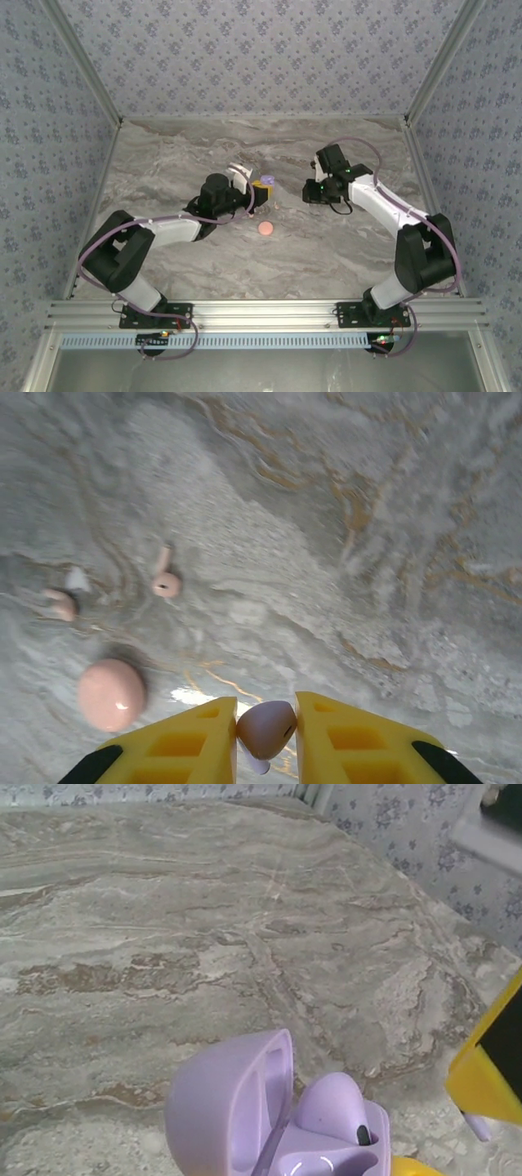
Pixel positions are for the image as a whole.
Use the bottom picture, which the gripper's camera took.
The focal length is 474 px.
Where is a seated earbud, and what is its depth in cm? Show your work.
Pixel: (337, 1111)
Endpoints: (303, 1095), (365, 1114)
Span in the image = √((365 − 303)² + (1114 − 1095)²) = 65 px
Actual span ≈ 1.2 cm
Depth = focal length × actual span ÷ span in the image = 474 × 1.2 ÷ 65 = 8.8 cm
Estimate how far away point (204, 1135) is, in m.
0.068
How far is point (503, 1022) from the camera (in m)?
0.153
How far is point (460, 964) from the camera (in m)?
0.508
